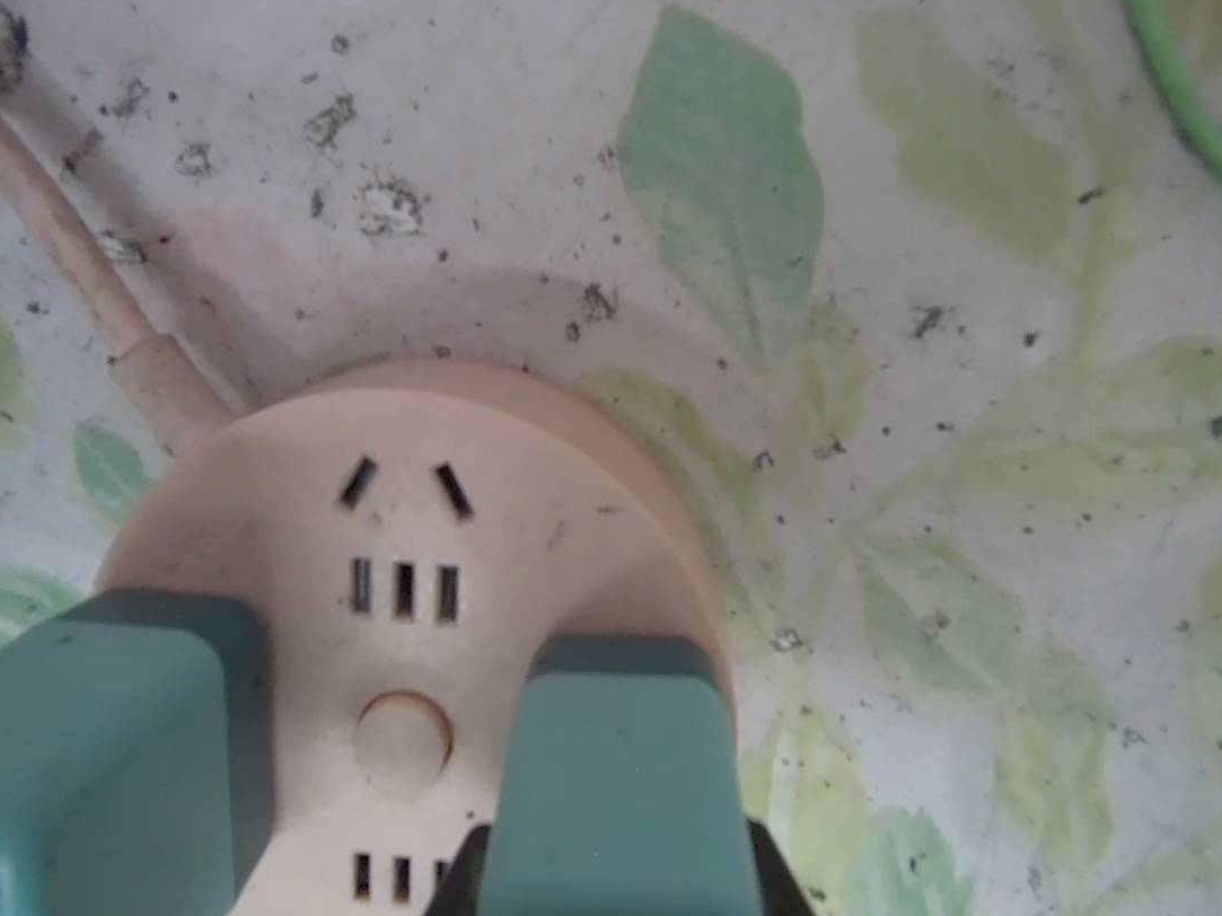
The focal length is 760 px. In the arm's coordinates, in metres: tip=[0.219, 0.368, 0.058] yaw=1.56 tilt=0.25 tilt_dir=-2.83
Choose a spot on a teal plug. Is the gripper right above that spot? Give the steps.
Teal plug: pixel (621, 747)
Spot straight below the gripper: (627, 659)
Error right in the image: about 0.003 m
Error up in the image: about 0.019 m (measured parallel to the ground, though from here the point appears below the landing spot)
Image right, in the arm's axes = (cos(yaw), sin(yaw)) = (cos(1.56), sin(1.56)) = (0.011, 1.000)
Image up, in the arm's axes = (-sin(yaw), cos(yaw)) = (-1.000, 0.011)
Move = error right * image right + error up * image up = 0.003 * (0.011, 1.000) + 0.019 * (-1.000, 0.011) = (-0.019, 0.003) m
Target = tip + move = (0.219, 0.368) + (-0.019, 0.003) = (0.200, 0.371) m
Length of the move = sqrt((-0.019)^2 + 0.003^2) = 0.019 m
Lined up (within 0.02 m)? 0.019 < 0.02, so yes
